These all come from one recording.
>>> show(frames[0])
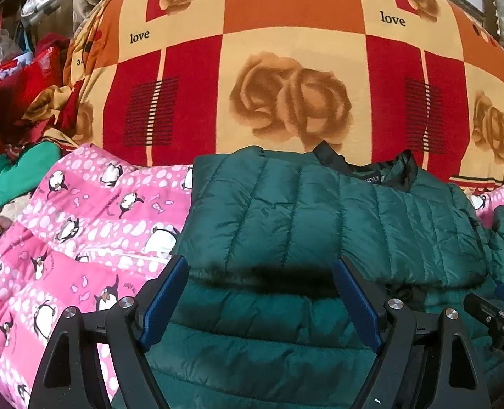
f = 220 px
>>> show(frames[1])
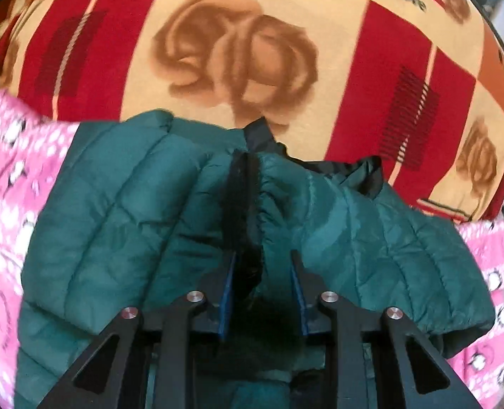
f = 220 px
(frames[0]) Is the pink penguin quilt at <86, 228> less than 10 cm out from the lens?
No.
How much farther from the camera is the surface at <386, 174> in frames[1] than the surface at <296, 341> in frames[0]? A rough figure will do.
13 cm.
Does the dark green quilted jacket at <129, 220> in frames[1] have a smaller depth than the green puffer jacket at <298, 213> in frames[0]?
Yes.
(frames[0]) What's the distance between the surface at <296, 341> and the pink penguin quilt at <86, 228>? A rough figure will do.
31 cm.
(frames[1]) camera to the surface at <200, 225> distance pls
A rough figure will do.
14 cm.
